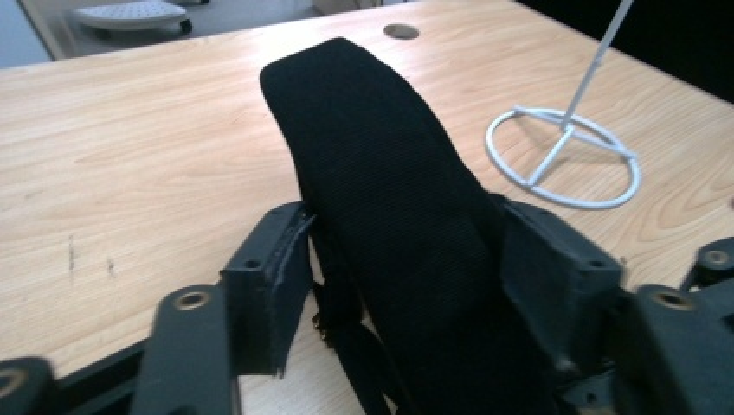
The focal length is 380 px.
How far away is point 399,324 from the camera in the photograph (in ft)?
0.316

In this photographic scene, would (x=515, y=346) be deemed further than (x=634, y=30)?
No

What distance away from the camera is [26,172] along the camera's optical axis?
0.281 metres

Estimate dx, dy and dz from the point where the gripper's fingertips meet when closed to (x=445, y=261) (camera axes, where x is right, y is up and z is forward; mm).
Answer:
(11, -7, -16)

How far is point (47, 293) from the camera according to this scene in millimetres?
218

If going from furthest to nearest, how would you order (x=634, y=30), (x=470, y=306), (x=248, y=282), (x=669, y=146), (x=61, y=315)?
(x=634, y=30)
(x=669, y=146)
(x=61, y=315)
(x=470, y=306)
(x=248, y=282)

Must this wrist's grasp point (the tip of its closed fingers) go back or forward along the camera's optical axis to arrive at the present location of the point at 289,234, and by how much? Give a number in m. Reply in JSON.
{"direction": "back", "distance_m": 0.026}

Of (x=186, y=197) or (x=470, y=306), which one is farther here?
(x=186, y=197)

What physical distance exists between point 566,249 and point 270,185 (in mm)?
247

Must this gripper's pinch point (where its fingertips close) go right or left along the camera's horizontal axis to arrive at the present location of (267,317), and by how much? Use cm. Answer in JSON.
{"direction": "left", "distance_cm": 2.9}

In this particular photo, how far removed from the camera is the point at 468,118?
37.5 cm

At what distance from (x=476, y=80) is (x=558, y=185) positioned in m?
0.173

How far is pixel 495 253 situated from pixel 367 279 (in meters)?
0.037

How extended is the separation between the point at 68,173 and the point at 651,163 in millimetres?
497

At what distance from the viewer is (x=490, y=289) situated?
97mm

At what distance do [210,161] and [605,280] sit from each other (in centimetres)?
29.6

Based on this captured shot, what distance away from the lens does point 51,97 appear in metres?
0.346

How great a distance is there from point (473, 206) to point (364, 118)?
4.0 centimetres

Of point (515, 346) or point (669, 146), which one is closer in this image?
point (515, 346)

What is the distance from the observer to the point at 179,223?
26.0cm

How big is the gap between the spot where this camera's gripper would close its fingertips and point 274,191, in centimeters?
19.4

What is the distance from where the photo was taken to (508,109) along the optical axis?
0.390m

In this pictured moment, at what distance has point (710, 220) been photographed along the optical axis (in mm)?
302

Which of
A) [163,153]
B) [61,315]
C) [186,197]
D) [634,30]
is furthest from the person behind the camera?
[634,30]

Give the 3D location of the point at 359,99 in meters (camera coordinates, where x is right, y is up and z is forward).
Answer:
(-0.002, 0.032, 0.111)

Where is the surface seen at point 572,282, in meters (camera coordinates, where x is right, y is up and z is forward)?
(0.039, -0.014, 0.072)

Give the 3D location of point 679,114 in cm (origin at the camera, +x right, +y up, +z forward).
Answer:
(34.4, 10.2, 41.0)
